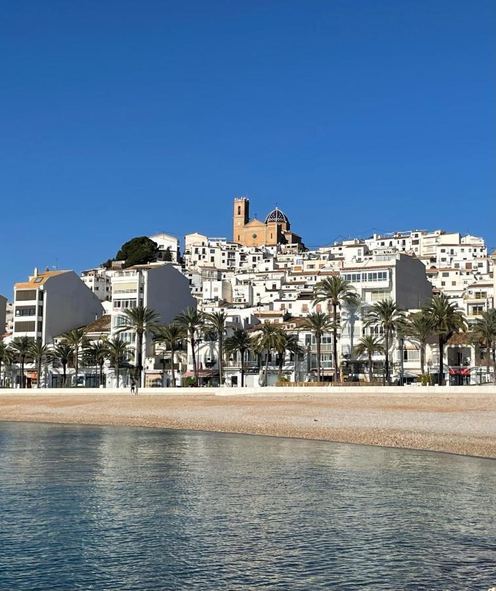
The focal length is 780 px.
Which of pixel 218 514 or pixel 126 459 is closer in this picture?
pixel 218 514

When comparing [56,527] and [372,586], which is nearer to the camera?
[372,586]

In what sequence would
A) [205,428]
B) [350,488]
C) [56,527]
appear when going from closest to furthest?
[56,527] → [350,488] → [205,428]

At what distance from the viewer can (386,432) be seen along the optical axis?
4578 cm

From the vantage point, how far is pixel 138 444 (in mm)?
44594

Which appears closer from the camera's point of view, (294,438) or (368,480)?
(368,480)

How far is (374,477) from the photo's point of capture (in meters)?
31.1

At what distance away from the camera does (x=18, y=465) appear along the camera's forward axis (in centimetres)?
3525

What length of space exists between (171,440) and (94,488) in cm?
1840

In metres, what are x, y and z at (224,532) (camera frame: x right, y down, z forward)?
(-0.66, 6.71, 22.23)

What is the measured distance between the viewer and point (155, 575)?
18219mm

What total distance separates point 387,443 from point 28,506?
22591 millimetres

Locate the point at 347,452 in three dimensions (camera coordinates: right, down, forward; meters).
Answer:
(5.00, 7.87, 39.41)

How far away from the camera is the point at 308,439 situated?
46.1 meters

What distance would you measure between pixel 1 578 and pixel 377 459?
21.8m

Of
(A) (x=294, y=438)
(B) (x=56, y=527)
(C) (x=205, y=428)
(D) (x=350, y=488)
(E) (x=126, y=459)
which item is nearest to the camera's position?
(B) (x=56, y=527)

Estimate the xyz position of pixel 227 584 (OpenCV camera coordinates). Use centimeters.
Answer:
(-46, 644, 1750)

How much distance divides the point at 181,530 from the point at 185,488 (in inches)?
259

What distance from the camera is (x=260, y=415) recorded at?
5850 centimetres

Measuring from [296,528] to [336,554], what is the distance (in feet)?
9.63

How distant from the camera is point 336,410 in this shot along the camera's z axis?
5888cm

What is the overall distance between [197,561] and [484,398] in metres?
48.5

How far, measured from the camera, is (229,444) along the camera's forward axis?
43.6 meters
